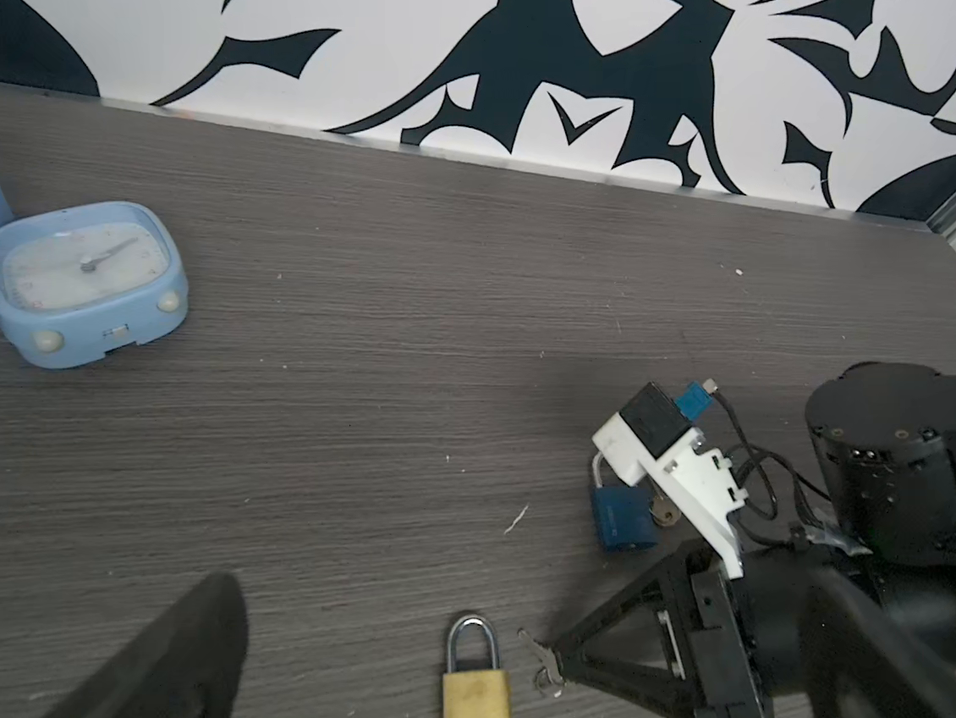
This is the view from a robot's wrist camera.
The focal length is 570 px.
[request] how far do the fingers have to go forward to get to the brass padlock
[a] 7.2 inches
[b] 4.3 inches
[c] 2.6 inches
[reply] [b] 4.3 inches
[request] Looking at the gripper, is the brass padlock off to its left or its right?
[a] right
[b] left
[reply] [b] left
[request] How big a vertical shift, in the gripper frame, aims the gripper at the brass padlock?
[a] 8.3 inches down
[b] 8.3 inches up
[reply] [a] 8.3 inches down
